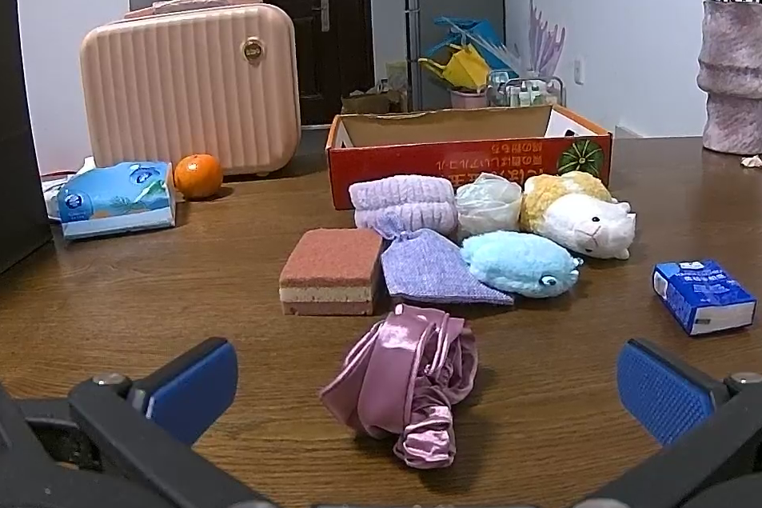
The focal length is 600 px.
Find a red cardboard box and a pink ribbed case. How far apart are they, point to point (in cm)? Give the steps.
Red cardboard box: pixel (456, 146), depth: about 65.8 cm
Pink ribbed case: pixel (173, 85), depth: about 74.5 cm
Difference across the image: about 38.7 cm
Depth difference = 74.5 - 65.8 = 8.7 cm
Straight-line distance = sqrt(difference across the image^2 + depth difference^2) = sqrt(38.7^2 + 8.7^2) = 39.7 cm
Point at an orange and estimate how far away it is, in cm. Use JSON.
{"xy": [199, 175], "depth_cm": 71.2}
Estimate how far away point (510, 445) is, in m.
0.293
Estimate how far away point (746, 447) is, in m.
0.073
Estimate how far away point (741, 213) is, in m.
0.608
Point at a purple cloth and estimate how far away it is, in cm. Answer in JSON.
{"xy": [403, 378], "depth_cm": 26.3}
